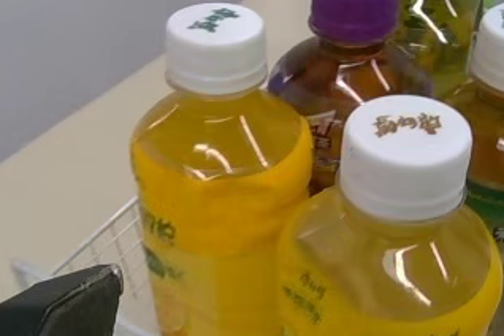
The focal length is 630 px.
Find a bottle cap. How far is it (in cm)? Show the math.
Position in the image: (404, 152)
Endpoints: (343, 150), (468, 166)
Apparent size = sqrt((468 - 343)^2 + (166 - 150)^2) = 126 px
Actual size: about 3.1 cm
Depth = focal length * actual size / apparent size = 630 * 3.1 / 126 = 15.5 cm
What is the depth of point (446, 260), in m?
0.163
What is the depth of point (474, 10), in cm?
27.6
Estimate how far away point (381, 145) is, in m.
0.149
